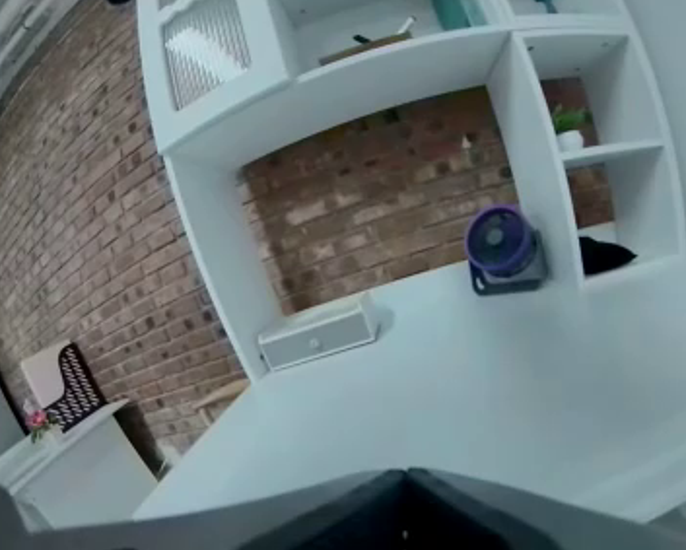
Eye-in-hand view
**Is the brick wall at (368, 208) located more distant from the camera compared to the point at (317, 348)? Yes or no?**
yes

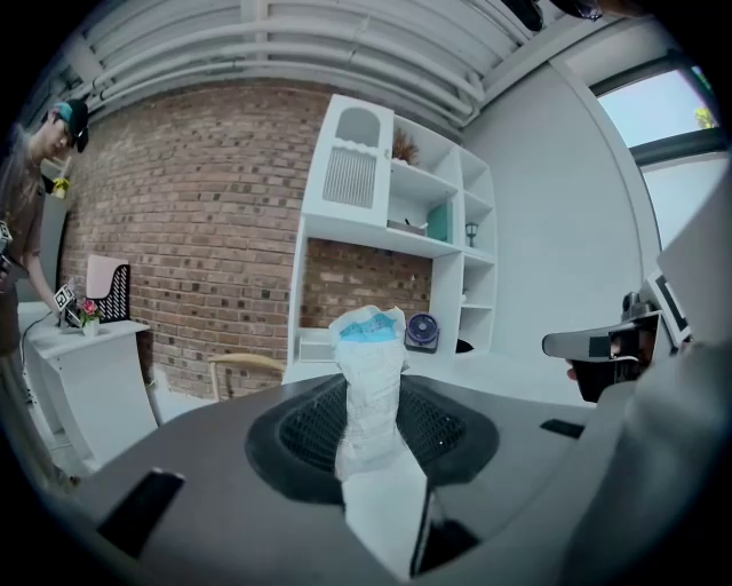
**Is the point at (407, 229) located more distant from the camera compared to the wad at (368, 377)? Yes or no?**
yes

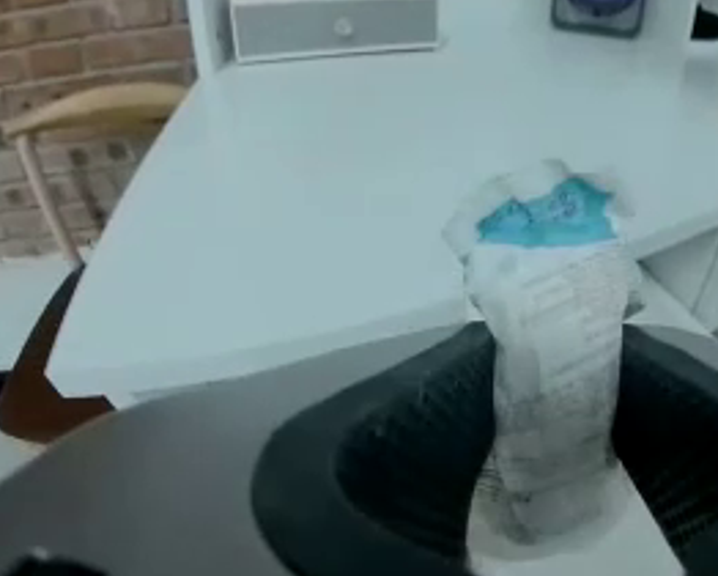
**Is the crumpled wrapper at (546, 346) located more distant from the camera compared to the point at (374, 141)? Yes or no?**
no

